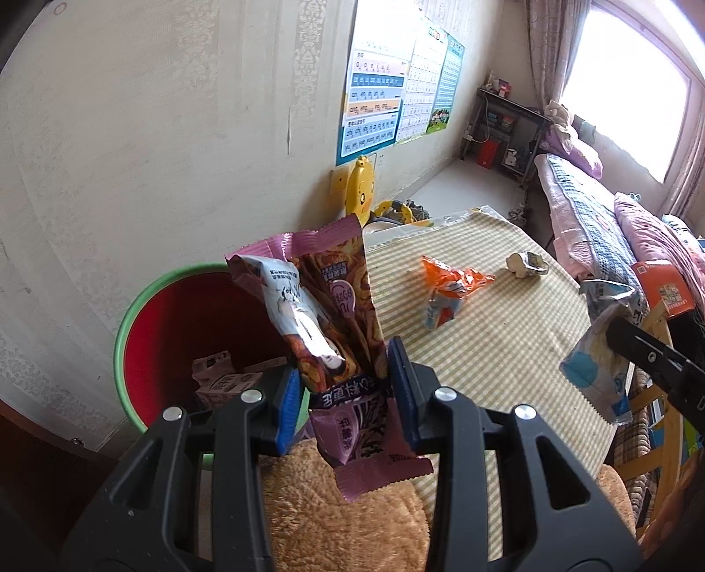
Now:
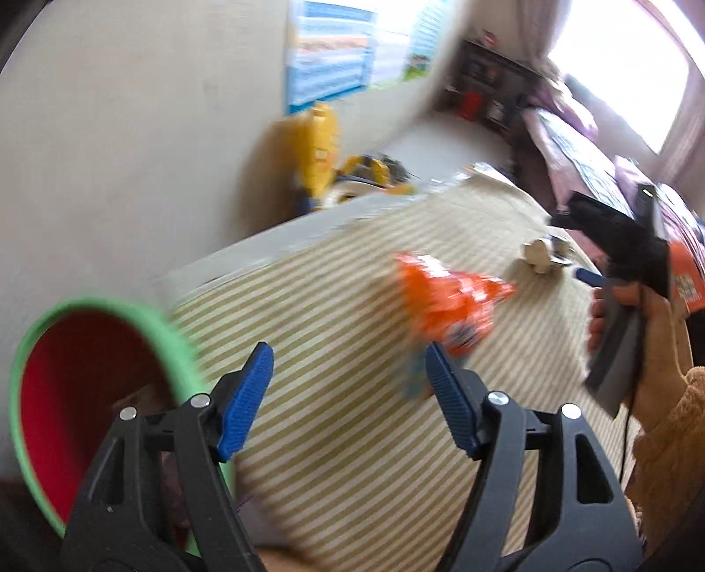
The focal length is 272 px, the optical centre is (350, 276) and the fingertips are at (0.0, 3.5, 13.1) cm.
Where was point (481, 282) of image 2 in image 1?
[471, 272]
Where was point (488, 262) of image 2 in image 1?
[481, 268]
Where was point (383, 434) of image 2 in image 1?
[414, 349]
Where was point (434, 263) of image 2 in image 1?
[443, 263]
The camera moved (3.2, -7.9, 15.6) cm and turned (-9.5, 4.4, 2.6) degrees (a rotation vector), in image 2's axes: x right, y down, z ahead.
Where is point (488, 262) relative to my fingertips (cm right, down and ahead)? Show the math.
Same point in image 1: (481, 268)
Lens distortion: small
With the camera's turn undone = (481, 268) rotated by (9.5, -4.4, -2.6) degrees = (457, 218)
Disparity in y = 218 - 262 = -44 px
Pixels from centre = 218 - 276 = -58 px
Depth = (focal length × move down - pixels from centre × move ahead) / disparity = (272 × (-7.9) - (-58) × 15.6) / (-44) = (-2148.8 - (-904.8)) / (-44) = -1244 / (-44) = 28.3 cm
Right of the camera ≈ 15.9 cm
Down from the camera ≈ -1.6 cm
From the fingertips = (right, down, depth) - fingertips = (15.9, -1.6, 28.3) - (0.0, 3.5, 13.1) = (15.9, -5.1, 15.2) cm
Would closing now pinch that exact spot? no
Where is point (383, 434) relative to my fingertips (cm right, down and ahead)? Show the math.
Same point in image 1: (414, 349)
Lens distortion: too large to triangulate
Depth by eye ≈ 16.4 cm
Right of the camera ≈ 2.3 cm
Down from the camera ≈ 10.9 cm
From the fingertips = (right, down, depth) - fingertips = (2.3, 10.9, 16.4) - (0.0, 3.5, 13.1) = (2.3, 7.4, 3.3) cm
Would closing now pinch that exact spot? no
